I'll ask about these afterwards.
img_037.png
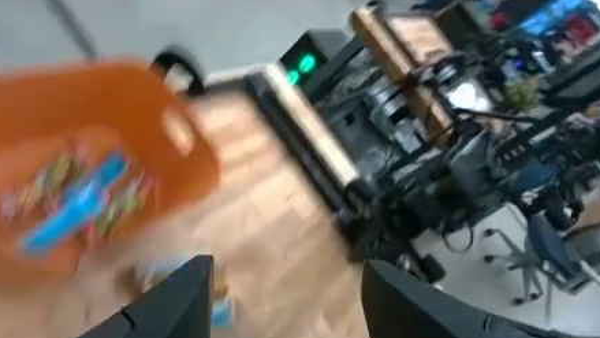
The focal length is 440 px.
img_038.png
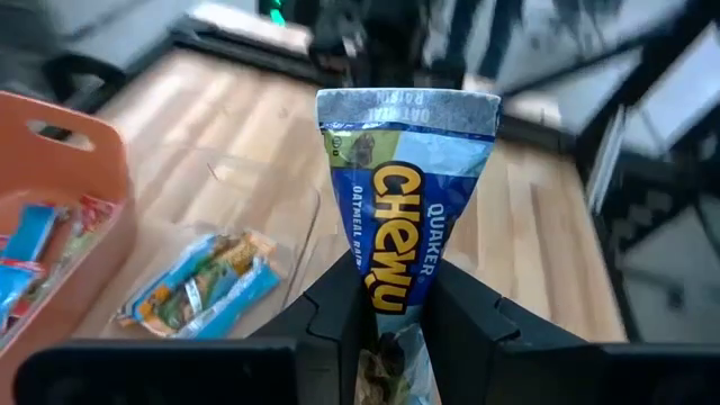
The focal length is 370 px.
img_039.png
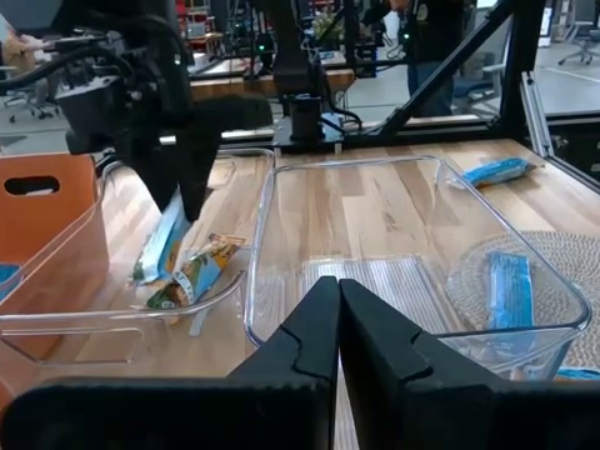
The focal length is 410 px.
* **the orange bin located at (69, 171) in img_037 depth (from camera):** 49 centimeters
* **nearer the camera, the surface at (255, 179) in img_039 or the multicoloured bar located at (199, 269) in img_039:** The multicoloured bar located at (199, 269) in img_039
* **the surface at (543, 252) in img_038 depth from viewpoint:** 52 centimeters
